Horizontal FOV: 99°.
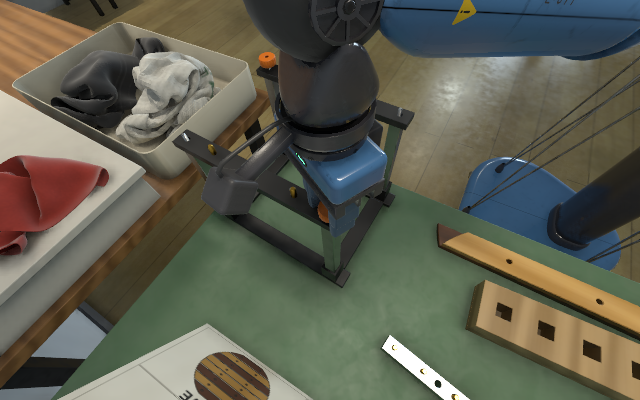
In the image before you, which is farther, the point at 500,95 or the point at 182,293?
the point at 500,95

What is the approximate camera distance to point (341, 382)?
0.44 metres

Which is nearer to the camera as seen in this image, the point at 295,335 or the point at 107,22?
the point at 295,335

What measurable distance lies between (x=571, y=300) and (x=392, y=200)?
1.111 ft

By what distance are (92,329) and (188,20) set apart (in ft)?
8.76

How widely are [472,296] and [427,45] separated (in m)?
0.48

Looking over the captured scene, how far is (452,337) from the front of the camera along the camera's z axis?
46.2 cm

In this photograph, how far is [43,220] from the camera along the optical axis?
419 millimetres

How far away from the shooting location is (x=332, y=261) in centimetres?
43.4

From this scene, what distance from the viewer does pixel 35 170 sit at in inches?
16.18

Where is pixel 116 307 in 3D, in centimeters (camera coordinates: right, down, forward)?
(-90.3, 47.7, 122.6)

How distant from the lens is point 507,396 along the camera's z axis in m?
0.42

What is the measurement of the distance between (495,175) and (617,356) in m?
0.89

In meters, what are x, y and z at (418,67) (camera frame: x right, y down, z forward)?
(0.719, -0.968, 2.018)

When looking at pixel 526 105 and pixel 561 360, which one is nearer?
pixel 561 360

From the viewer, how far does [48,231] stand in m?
0.41

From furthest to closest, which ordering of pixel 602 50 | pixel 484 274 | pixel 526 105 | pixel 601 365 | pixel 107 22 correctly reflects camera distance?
1. pixel 107 22
2. pixel 526 105
3. pixel 484 274
4. pixel 601 365
5. pixel 602 50

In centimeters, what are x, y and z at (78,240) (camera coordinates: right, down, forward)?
(-38.5, 6.5, 44.0)

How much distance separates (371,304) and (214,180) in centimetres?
41.4

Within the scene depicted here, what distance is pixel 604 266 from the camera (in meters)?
0.95

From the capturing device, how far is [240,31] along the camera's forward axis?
2418 millimetres

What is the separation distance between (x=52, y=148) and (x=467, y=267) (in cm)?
80.0

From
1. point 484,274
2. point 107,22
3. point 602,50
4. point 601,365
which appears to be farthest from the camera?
point 107,22
